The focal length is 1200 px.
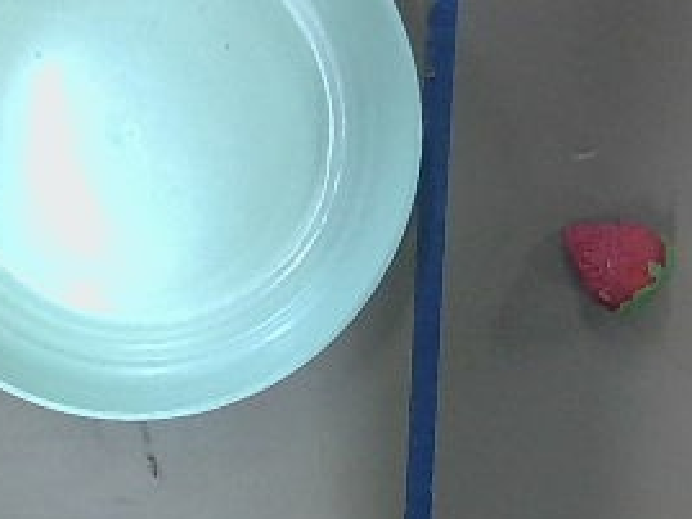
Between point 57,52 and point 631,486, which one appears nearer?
point 57,52

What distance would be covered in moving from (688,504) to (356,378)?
13.5cm

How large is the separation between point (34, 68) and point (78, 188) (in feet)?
0.146

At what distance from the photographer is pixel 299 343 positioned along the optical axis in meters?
0.421

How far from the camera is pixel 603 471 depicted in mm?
466

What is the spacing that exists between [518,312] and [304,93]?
0.112 m

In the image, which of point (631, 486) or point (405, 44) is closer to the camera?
point (405, 44)

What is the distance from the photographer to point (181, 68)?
413 mm

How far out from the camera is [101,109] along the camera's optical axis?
1.360 ft

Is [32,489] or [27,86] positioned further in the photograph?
[32,489]

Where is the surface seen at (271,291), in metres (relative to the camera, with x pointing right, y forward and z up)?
(-0.027, 0.429, -0.011)

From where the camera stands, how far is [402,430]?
457mm

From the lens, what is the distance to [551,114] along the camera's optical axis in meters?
0.430

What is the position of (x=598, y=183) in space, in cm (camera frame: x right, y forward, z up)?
(8.7, 43.7, 2.6)

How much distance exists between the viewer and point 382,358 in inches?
17.70

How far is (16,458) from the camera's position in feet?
1.486

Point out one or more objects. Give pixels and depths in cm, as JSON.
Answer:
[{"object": "plate", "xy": [127, 119], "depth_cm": 41.6}]

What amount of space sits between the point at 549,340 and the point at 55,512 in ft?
0.655
